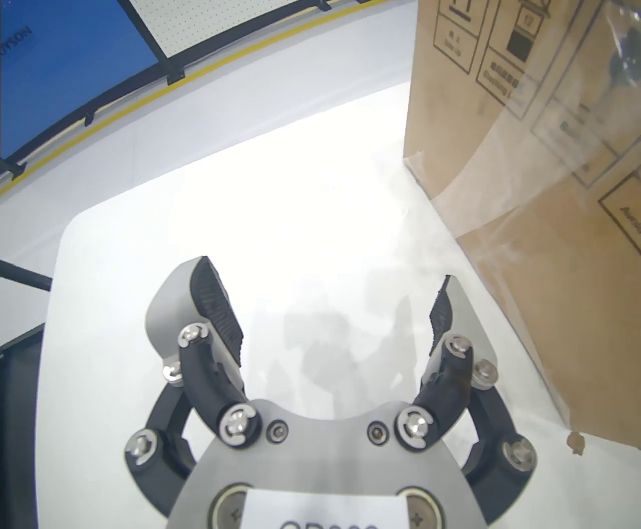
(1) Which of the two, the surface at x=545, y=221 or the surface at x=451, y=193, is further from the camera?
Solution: surface at x=451, y=193
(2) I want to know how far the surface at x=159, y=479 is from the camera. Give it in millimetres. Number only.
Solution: 59
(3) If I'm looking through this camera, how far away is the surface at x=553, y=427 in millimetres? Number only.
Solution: 133
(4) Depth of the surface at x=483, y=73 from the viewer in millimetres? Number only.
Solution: 98
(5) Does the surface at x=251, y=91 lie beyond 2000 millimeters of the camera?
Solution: Nope
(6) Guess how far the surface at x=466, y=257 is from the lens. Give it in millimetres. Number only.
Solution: 177
